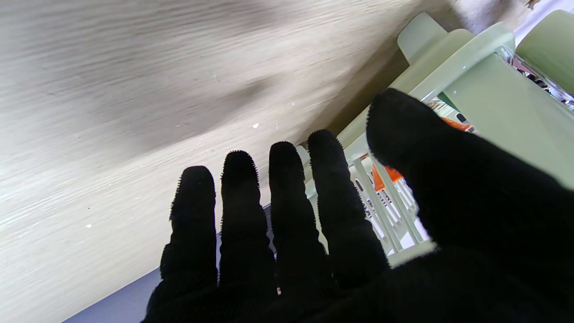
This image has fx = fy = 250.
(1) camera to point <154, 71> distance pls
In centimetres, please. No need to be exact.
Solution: Around 11cm.
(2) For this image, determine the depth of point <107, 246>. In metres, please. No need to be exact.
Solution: About 0.25m from the camera.
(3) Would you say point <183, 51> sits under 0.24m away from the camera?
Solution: Yes
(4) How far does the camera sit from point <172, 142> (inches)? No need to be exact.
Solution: About 6in from the camera.
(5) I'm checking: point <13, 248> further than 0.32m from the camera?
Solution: No
